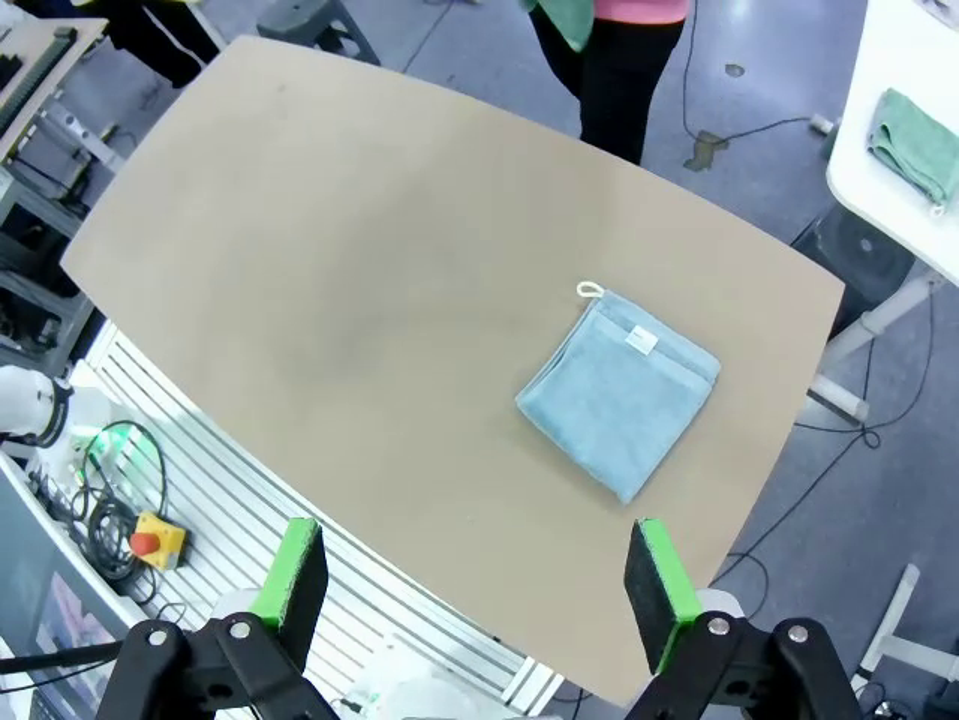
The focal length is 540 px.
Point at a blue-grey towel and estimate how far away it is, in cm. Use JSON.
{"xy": [618, 393], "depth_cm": 58.7}
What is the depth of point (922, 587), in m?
1.184
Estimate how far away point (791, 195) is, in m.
1.566
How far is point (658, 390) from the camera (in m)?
0.582
